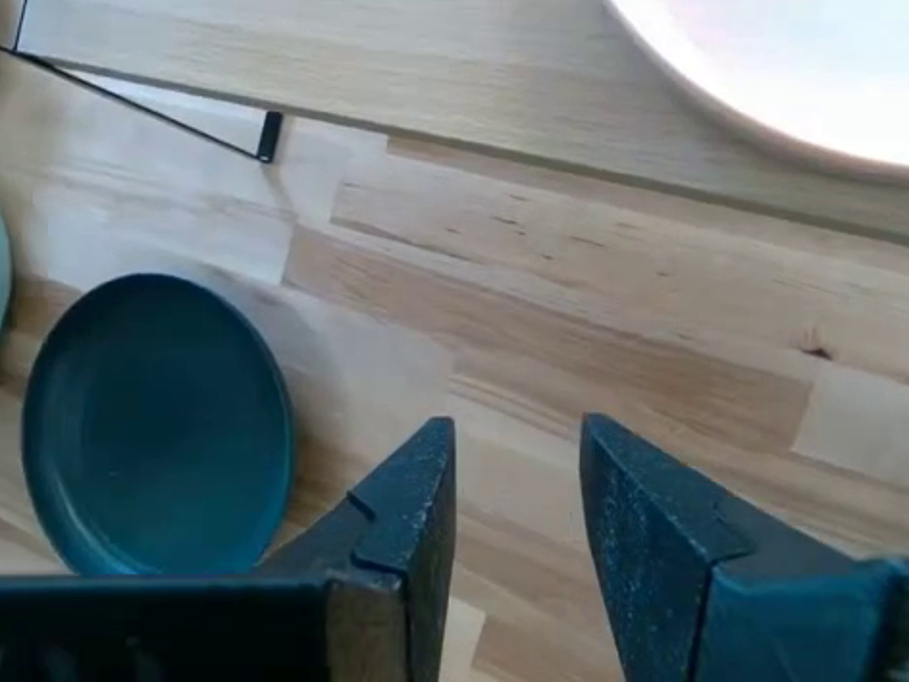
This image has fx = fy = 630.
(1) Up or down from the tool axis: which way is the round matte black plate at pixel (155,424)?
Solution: Down
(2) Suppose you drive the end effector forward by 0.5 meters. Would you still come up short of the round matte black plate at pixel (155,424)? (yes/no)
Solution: No
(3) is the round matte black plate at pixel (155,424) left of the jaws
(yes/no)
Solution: Yes
